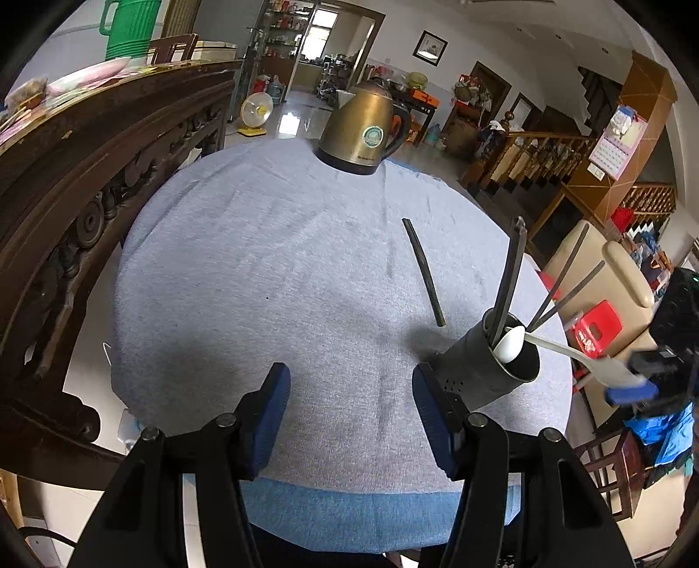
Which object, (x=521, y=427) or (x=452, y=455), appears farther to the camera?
(x=521, y=427)

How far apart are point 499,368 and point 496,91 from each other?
18.581 ft

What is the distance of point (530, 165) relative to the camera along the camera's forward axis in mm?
2488

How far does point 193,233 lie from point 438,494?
0.424 meters

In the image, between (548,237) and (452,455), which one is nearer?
(452,455)

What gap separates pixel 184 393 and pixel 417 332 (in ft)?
0.889

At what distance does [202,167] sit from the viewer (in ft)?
1.380

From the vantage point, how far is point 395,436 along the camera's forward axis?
23.4cm

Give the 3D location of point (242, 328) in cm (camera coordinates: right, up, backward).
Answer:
(-10.7, -2.9, -25.7)

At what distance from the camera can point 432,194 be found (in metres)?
0.664

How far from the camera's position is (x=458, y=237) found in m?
0.550

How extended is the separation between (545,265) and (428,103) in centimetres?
287.1

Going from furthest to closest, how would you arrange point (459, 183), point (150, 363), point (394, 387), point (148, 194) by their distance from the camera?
point (459, 183), point (148, 194), point (394, 387), point (150, 363)

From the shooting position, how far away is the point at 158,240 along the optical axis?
28.6 centimetres

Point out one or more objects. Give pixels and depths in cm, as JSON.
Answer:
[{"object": "brass kettle", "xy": [363, 131], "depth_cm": 51.2}, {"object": "white spoon", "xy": [511, 343], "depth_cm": 19.0}, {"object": "grey cloth", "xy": [262, 271], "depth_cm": 31.1}]

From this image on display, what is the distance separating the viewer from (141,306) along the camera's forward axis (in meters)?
0.227

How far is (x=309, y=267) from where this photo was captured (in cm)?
34.1

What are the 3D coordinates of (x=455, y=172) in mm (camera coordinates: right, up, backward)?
(1543, 1824, -3320)
